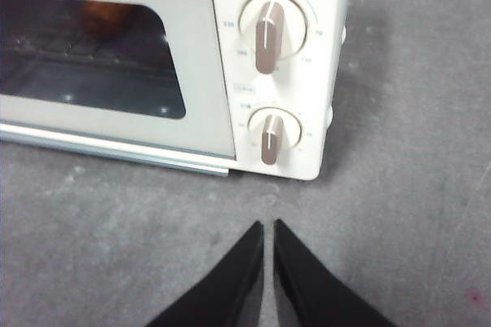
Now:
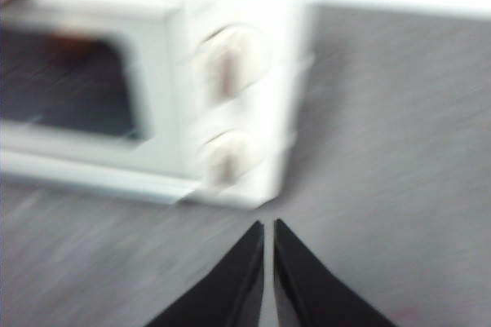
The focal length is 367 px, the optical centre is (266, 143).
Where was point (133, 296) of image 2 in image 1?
[180, 269]
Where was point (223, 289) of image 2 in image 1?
on the gripper
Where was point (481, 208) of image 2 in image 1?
out of view
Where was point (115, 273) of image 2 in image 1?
[161, 246]
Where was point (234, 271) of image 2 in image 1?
on the gripper
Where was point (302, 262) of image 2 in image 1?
on the gripper
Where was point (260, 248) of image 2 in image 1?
on the gripper
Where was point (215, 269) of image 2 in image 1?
on the gripper
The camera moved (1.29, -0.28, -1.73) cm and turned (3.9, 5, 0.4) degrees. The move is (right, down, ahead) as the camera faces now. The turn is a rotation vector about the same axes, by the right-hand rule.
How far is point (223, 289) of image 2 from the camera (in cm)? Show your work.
In image 1: it moves with the camera, so can't triangulate
Estimated depth ≈ 7.8 cm
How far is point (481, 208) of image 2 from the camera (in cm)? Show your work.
In image 1: out of view, so can't triangulate
Estimated depth ≈ 33.2 cm
